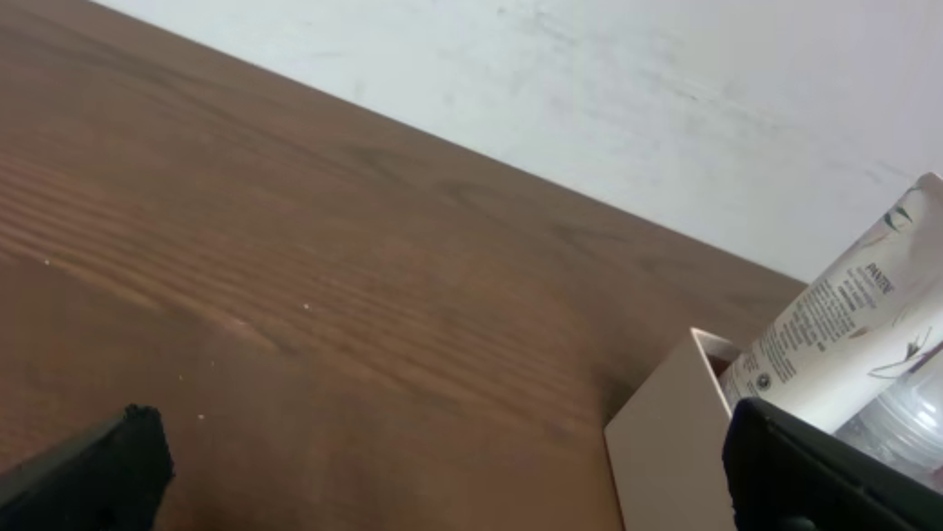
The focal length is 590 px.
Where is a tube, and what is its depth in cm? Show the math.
Position in the image: (922, 270)
Endpoints: (825, 272), (915, 364)
Size in pixels = √((915 - 825)² + (364 - 272)²) = 129 px
Physical size ≈ 5.3 cm
Depth = focal length · physical size / size in pixels = 590 · 5.3 / 129 = 24.2 cm
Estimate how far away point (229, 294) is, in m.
0.334
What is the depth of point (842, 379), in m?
0.235
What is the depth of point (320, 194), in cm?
45.0
